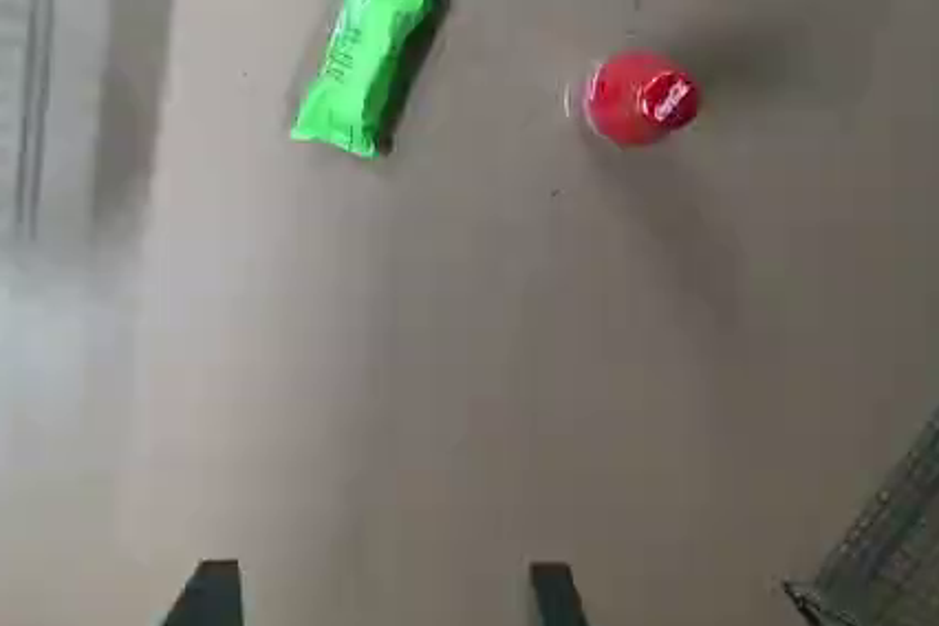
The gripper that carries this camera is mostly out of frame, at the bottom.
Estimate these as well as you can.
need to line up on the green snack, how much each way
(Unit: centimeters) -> left by 2.4, up by 19.3
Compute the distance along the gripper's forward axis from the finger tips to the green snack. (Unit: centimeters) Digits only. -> 39.8
